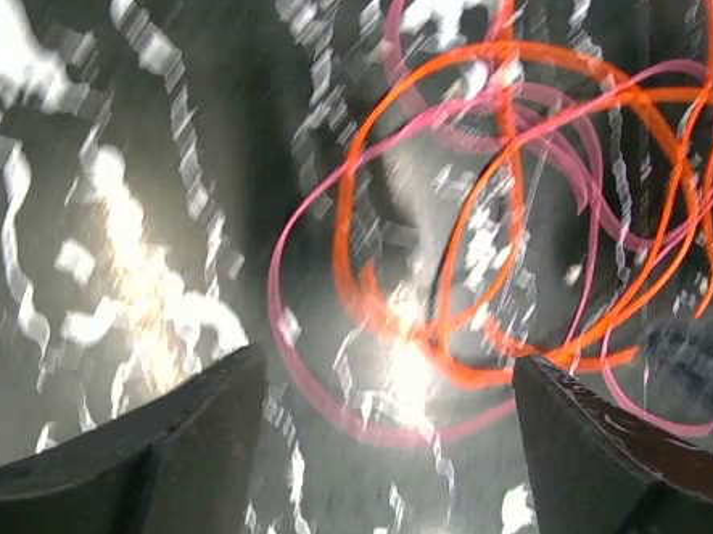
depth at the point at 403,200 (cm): 20.7
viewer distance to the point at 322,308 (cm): 21.4
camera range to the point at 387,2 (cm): 19.1
